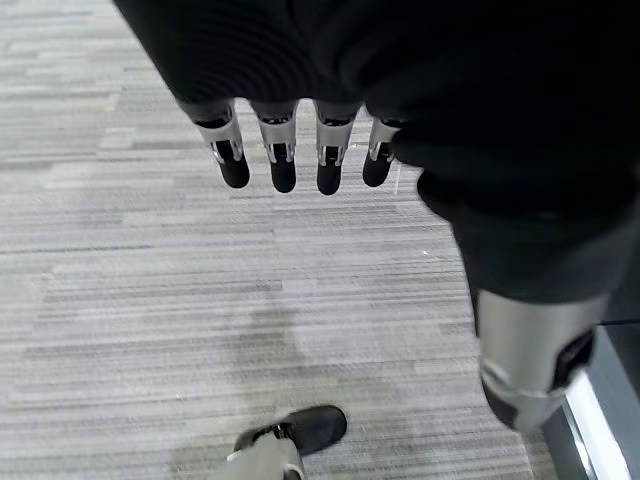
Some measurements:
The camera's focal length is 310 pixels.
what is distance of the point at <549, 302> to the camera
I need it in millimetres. Estimated at 64 millimetres.
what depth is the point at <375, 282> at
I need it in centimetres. Approximately 67.7 centimetres.
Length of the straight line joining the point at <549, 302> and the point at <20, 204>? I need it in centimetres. Roughly 100.8 centimetres in a straight line.
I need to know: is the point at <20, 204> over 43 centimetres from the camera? yes
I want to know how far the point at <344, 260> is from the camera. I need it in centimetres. 70.0 centimetres.
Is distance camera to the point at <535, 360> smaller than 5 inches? yes
